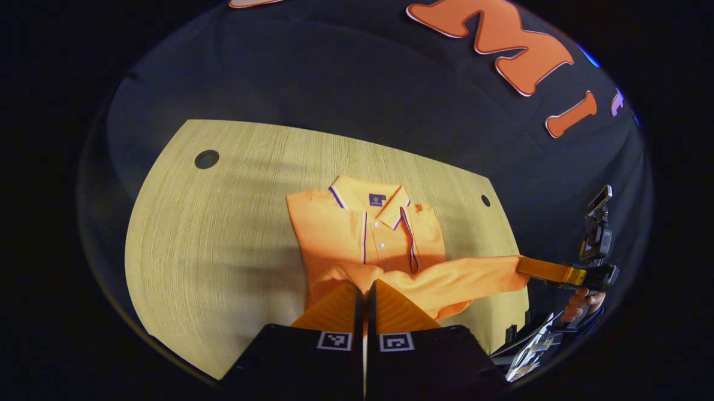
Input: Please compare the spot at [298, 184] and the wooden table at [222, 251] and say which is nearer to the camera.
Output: The wooden table at [222, 251]
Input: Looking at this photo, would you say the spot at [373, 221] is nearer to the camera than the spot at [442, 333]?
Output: Nope
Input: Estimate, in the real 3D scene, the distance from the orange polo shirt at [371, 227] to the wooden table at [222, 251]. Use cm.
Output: 28.0 cm
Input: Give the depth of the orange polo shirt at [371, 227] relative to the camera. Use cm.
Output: 36.7 cm
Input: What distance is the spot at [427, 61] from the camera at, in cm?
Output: 23.8 cm
